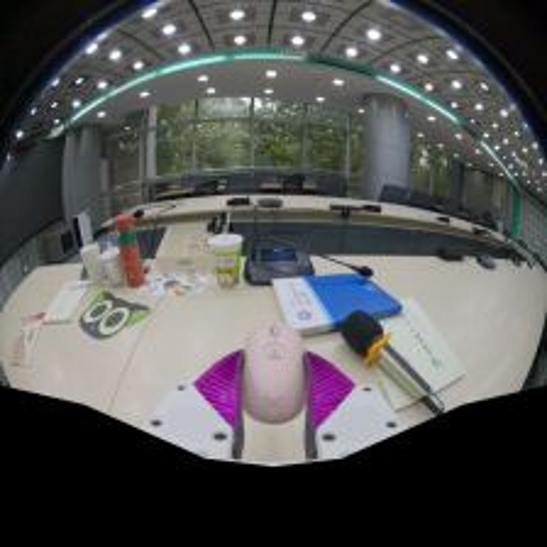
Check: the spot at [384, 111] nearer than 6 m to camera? yes
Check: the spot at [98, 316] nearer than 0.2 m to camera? no
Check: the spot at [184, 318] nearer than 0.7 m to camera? yes
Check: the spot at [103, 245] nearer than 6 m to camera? yes
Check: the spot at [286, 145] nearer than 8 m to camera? yes
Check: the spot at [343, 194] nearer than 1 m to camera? no
